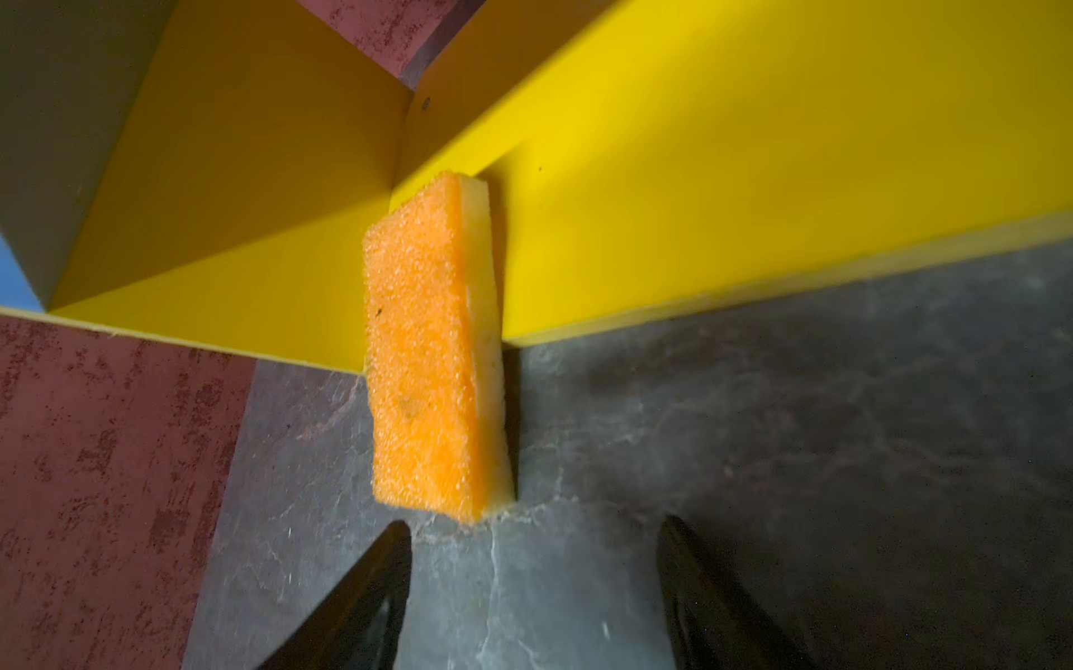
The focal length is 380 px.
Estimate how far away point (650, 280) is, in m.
0.105
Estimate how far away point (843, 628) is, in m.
0.072
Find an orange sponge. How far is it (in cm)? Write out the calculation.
Position in the image: (432, 371)
Endpoints: (420, 189), (445, 514)
Span in pixels = sqrt((445 - 420)**2 + (514 - 189)**2) = 326 px
Real span ~ 11.5 cm
Distance = focal length * real span / span in pixels = 380 * 11.5 / 326 = 13.4 cm
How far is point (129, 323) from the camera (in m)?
0.154
